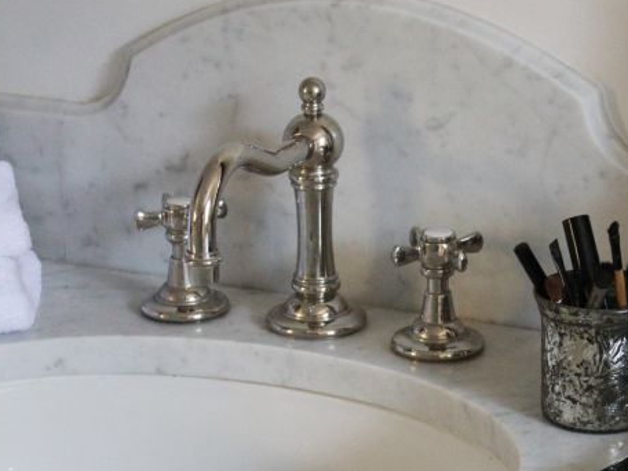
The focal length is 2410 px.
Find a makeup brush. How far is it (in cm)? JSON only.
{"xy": [617, 266], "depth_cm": 161.1}
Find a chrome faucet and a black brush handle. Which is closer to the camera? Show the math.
Chrome faucet: at (311, 229), depth ≈ 179.6 cm
Black brush handle: at (585, 248), depth ≈ 160.2 cm
Compare the depths: 160.2 < 179.6
Closer to the camera: black brush handle
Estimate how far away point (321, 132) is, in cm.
175.3
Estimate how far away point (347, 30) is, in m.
1.801
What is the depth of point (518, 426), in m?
1.643
